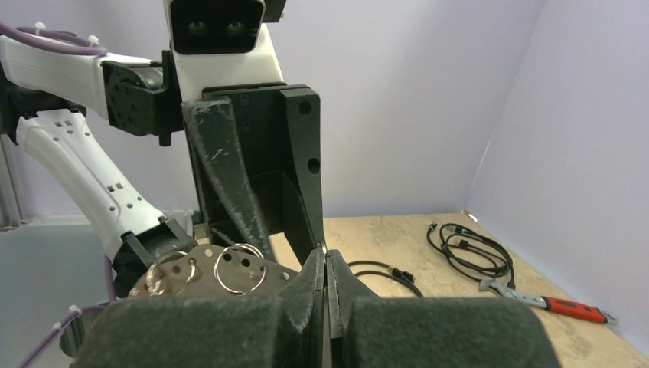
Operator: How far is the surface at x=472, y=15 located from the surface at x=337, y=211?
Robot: roughly 54 cm
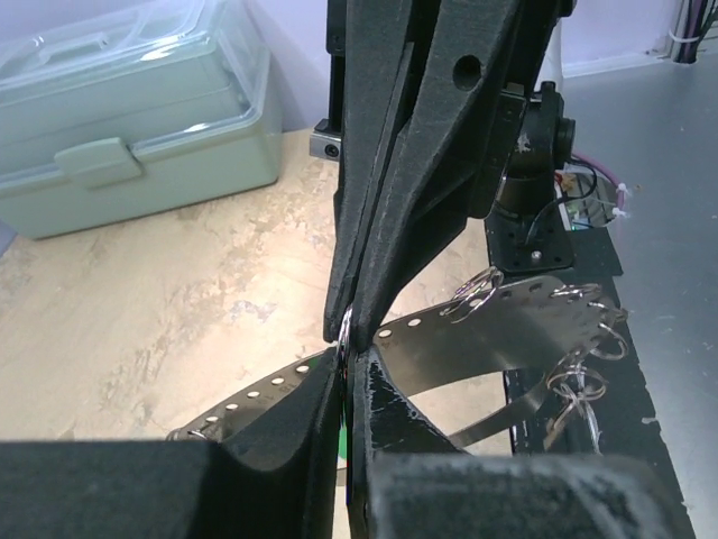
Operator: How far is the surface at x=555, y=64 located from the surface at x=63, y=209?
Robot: roughly 64 cm
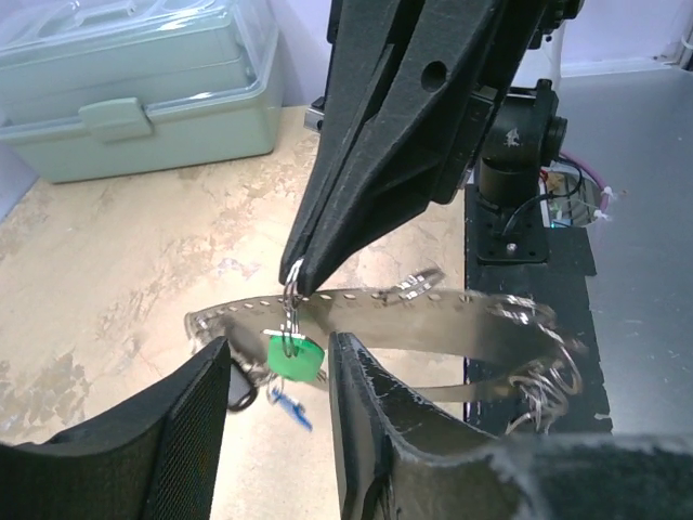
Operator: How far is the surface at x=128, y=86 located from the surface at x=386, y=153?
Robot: roughly 58 cm
